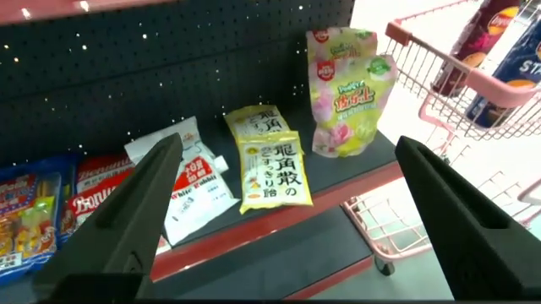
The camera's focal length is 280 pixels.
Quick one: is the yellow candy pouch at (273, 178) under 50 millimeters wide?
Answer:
no
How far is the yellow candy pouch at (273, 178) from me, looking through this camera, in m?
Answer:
It's 0.530 meters away.
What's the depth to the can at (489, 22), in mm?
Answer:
Roughly 496 millimeters.
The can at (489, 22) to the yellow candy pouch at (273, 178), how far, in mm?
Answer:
~485 millimeters
